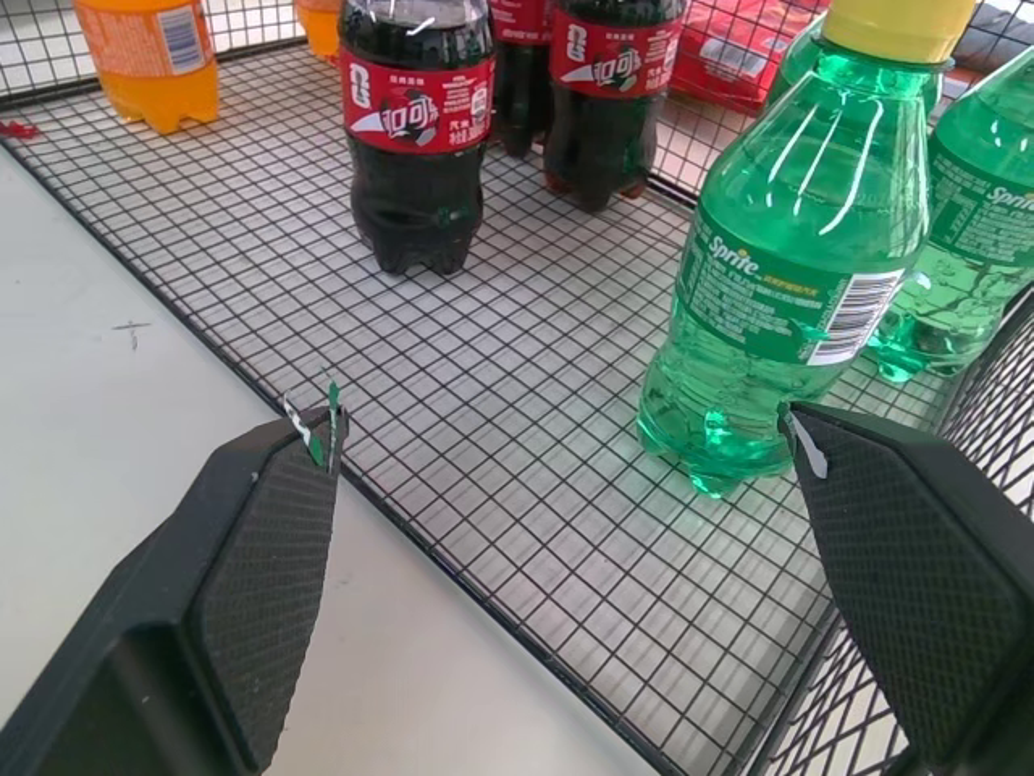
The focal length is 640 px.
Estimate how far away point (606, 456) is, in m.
0.246
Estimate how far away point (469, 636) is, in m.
0.193
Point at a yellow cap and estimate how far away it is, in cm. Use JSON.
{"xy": [902, 31], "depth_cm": 13.8}
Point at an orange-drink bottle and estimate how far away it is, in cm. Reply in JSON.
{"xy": [152, 55], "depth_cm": 32.8}
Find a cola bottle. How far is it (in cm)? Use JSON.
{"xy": [616, 47], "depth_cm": 28.9}
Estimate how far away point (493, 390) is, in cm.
26.3
